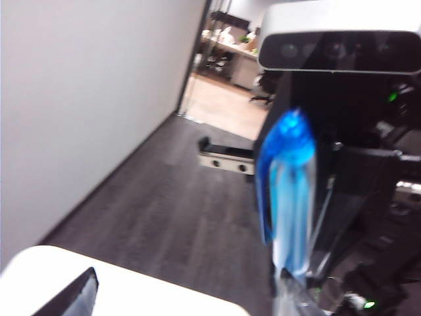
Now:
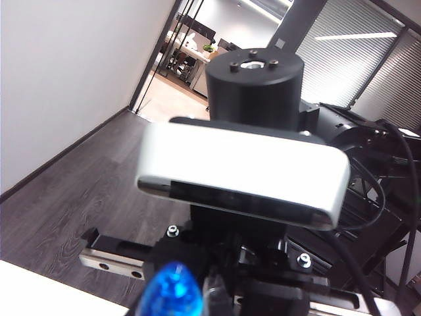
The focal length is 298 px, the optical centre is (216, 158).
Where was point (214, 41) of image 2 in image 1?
[249, 31]
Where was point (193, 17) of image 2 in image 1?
[225, 12]
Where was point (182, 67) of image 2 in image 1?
[221, 63]
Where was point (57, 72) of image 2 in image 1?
[108, 88]
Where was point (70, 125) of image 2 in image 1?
[126, 135]
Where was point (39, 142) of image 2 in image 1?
[101, 154]
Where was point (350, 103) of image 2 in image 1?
hidden
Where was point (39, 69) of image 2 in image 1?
[93, 88]
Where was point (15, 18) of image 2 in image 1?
[65, 45]
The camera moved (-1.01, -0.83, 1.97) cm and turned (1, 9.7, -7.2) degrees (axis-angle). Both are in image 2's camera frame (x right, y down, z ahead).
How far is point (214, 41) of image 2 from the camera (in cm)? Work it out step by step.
Match in image 1: (249, 31)
Lens distortion: small
Without the rotation = (249, 31) rotated by (-1, -9.7, 7.2) degrees = (214, 40)
Parallax in y = 40 - 41 = -1 px, too small to triangulate
Depth by eye ≈ 432.8 cm
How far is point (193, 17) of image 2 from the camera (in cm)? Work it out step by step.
Match in image 1: (225, 12)
Lens distortion: small
Without the rotation = (225, 12) rotated by (-1, -9.7, 7.2) degrees = (192, 17)
Parallax in x = 192 - 193 = -1 px, too small to triangulate
Depth by eye ≈ 423.6 cm
